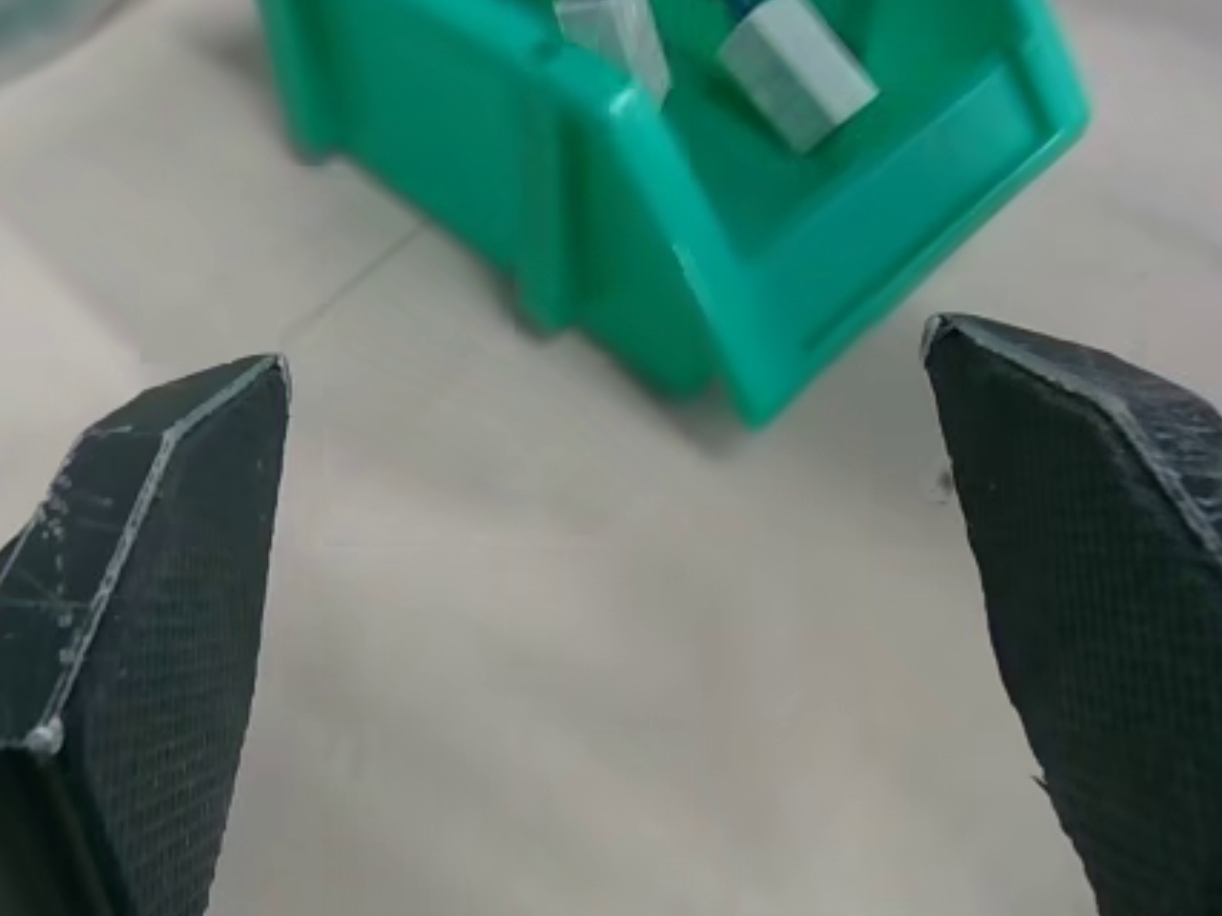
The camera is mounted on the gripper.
[INFO] the coupler at pixel (785, 75) depth (from camera): 26.2 centimetres
[INFO] the coupler at pixel (785, 75) size along longest axis: 3.3 centimetres
[INFO] the coupler at pixel (785, 75) span across: 2.3 centimetres
